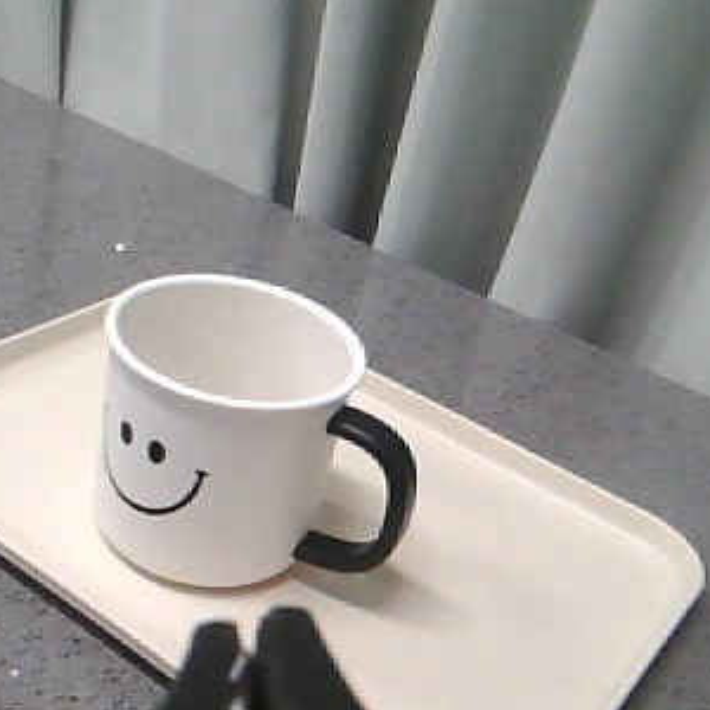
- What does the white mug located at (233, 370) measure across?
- 0.102 m
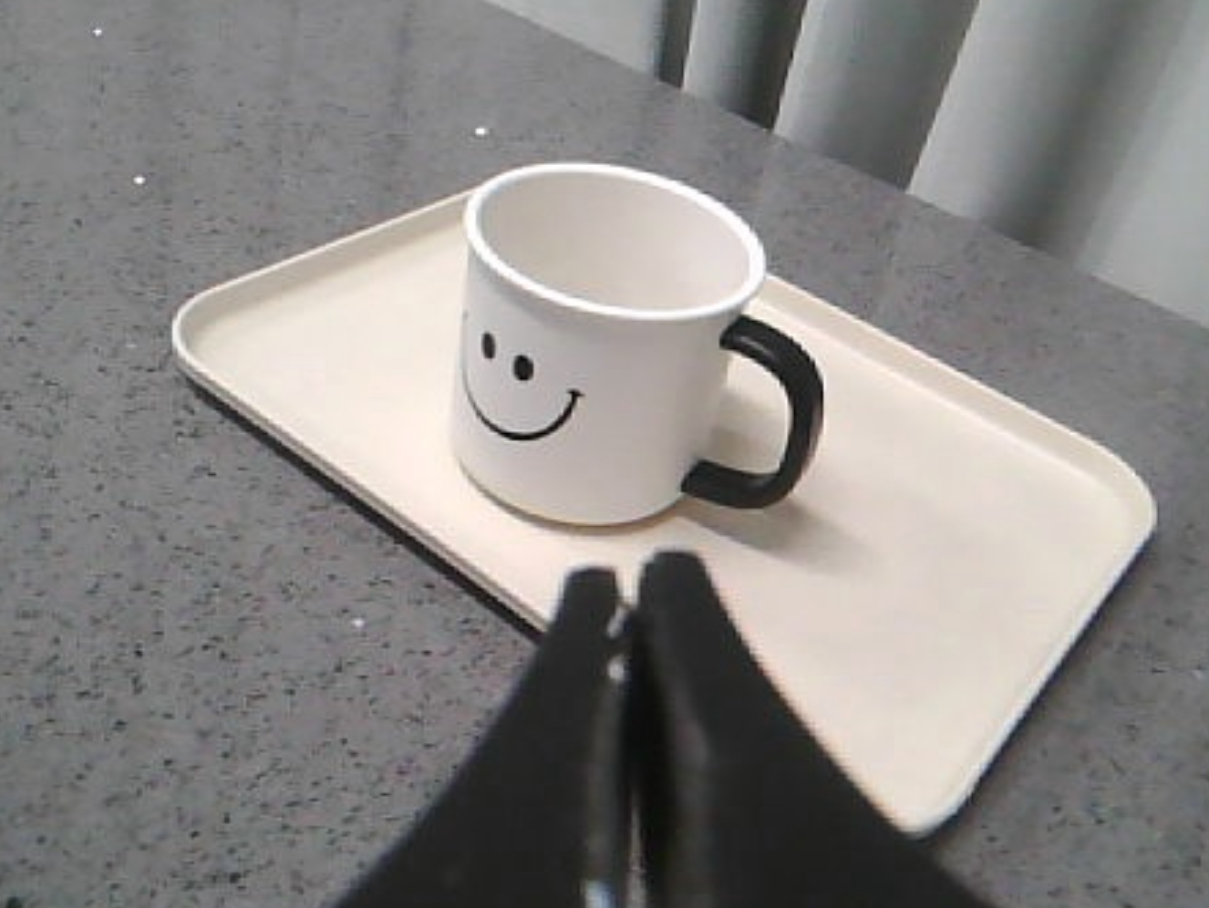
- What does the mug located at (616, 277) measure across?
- 0.101 m
